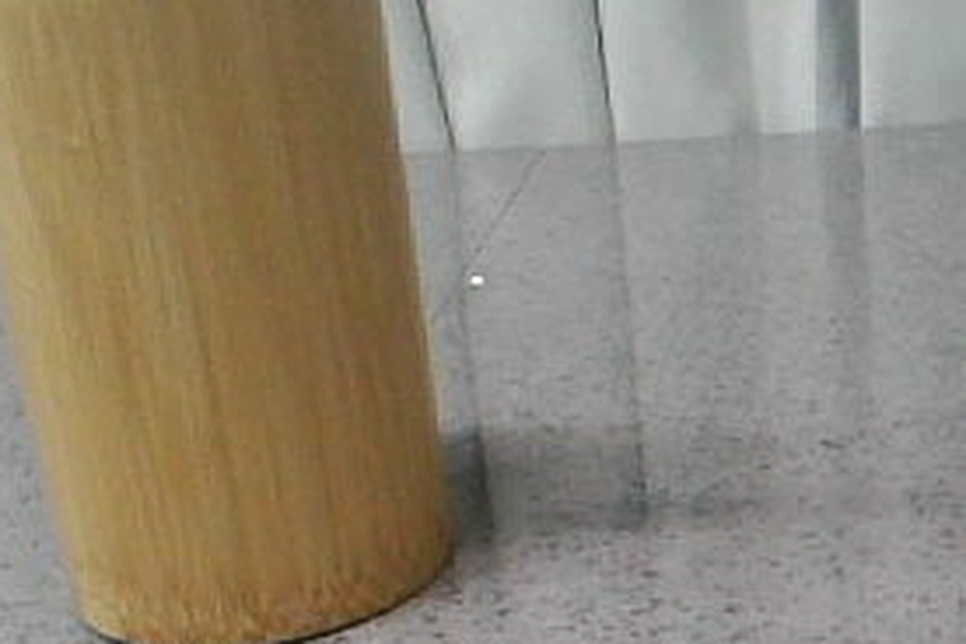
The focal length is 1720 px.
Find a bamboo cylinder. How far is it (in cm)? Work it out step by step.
Position in the image: (176, 103)
Edges: (9, 318), (411, 258)
Size in pixels = √((411 − 9)² + (318 − 258)²) = 406 px
Physical size ≈ 7.6 cm
Distance = focal length × physical size ÷ size in pixels = 1720 × 7.6 ÷ 406 = 32.2 cm
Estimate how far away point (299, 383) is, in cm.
32.9
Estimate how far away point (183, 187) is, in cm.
30.8
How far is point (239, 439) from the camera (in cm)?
32.9
